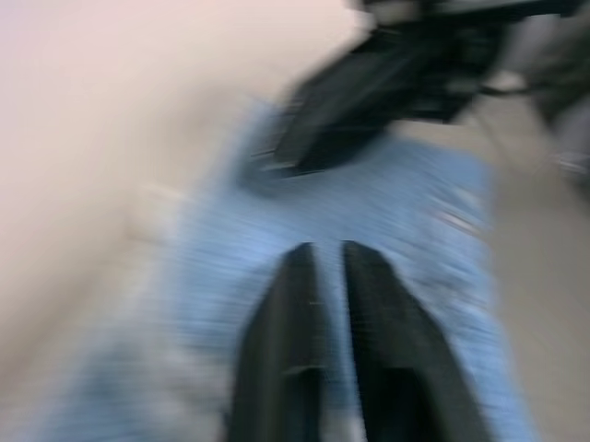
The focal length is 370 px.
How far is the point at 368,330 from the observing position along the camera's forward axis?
0.067m

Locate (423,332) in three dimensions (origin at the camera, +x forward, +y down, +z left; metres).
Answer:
(0.065, 0.020, -0.023)

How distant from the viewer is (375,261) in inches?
3.28

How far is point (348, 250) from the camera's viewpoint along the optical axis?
8.9 centimetres

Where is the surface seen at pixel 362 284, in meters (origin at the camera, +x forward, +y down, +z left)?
(0.075, 0.013, -0.014)

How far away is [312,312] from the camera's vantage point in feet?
0.217

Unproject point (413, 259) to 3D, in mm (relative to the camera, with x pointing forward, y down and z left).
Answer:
(123, 12, -40)

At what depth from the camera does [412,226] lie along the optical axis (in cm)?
13.1

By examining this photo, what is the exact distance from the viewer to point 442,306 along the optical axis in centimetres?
11.5

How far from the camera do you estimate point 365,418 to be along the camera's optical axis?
6.7 centimetres

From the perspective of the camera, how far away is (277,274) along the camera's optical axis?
0.079m

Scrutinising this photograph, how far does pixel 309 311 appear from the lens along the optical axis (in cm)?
6.6
